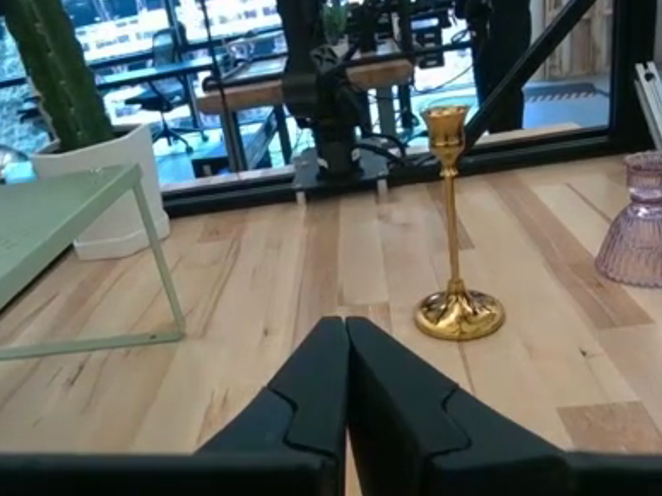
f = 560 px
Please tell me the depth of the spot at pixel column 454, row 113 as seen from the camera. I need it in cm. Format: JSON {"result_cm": 37.5}
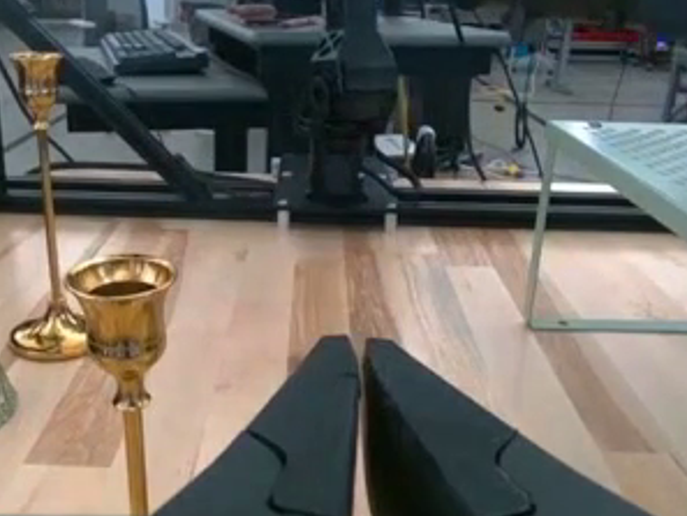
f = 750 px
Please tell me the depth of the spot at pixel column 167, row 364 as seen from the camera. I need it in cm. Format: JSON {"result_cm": 48.0}
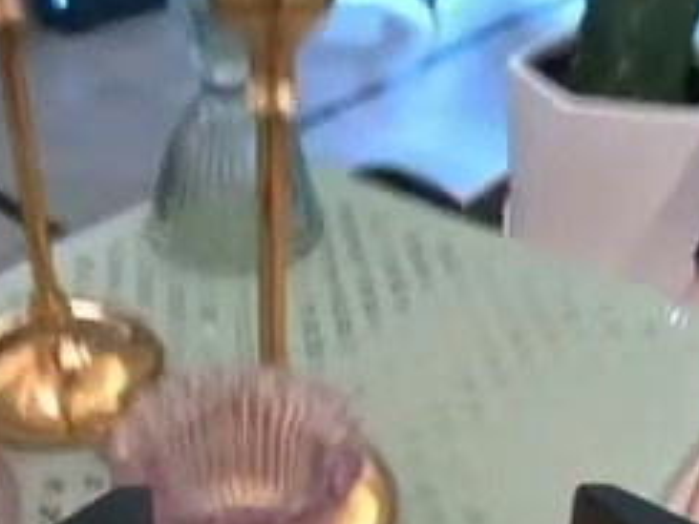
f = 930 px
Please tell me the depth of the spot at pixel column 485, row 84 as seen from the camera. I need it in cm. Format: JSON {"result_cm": 343.0}
